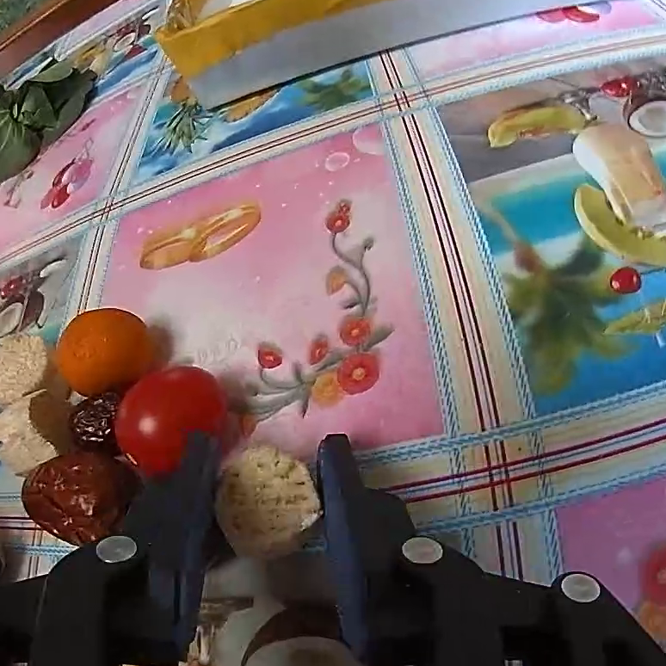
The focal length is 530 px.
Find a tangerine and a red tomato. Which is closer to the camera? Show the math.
Tangerine: at (103, 352), depth ~ 15.8 cm
Red tomato: at (175, 402), depth ~ 13.2 cm
Compare the depths: 13.2 < 15.8
Closer to the camera: red tomato
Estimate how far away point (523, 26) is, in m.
0.19
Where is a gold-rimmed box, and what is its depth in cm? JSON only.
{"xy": [261, 17], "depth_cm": 20.8}
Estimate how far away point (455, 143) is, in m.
0.17
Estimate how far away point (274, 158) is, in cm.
21.1
